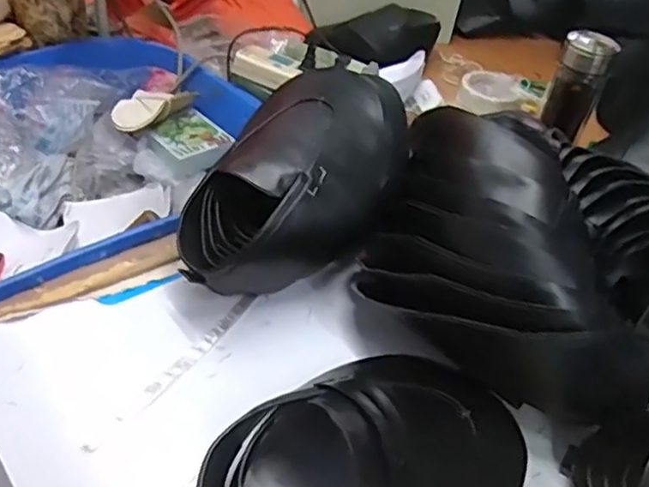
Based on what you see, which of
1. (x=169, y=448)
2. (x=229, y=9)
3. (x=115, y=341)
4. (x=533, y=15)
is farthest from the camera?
(x=533, y=15)

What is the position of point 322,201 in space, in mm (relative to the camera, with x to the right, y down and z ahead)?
(-2, -37, 590)

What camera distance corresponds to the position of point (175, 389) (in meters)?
0.538

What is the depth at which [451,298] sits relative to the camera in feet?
1.799

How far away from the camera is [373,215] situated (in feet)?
2.081

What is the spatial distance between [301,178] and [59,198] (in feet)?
1.462

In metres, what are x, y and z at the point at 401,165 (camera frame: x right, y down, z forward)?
(0.075, -0.076, 0.642)

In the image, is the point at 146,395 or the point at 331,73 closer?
the point at 146,395

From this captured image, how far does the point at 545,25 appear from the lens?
137.0 centimetres

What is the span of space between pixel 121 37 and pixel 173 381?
2.280 ft

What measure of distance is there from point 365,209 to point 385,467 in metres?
0.268

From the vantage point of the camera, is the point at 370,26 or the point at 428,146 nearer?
the point at 428,146

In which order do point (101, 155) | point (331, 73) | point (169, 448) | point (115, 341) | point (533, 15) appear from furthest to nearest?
point (533, 15)
point (101, 155)
point (331, 73)
point (115, 341)
point (169, 448)

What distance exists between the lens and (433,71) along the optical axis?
1.206 metres

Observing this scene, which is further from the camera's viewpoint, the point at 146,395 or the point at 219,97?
the point at 219,97

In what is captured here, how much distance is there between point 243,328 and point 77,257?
174 mm

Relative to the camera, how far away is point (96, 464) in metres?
0.479

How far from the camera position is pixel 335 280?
2.153 ft

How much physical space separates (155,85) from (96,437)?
26.28 inches

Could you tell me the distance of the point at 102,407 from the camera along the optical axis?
51.3 centimetres

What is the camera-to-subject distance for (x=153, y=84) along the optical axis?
1024 millimetres

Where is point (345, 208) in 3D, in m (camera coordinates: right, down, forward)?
(0.020, -0.032, 0.604)

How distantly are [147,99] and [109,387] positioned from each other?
21.28 inches
